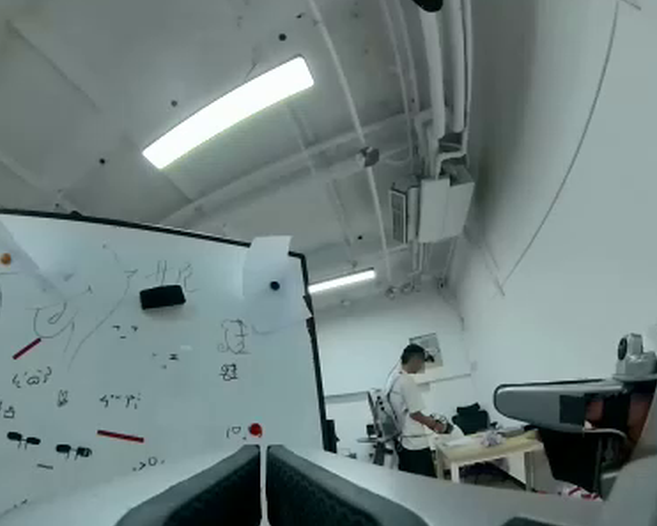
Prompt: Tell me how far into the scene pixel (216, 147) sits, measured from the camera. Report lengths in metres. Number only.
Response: 2.40

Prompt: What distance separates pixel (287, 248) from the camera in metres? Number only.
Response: 0.88

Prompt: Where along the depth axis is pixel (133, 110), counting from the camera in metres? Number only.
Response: 1.92

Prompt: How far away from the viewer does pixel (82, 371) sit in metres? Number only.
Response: 0.39

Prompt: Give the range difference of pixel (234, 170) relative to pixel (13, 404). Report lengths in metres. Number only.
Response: 2.41

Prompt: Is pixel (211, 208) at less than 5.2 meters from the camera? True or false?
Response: true

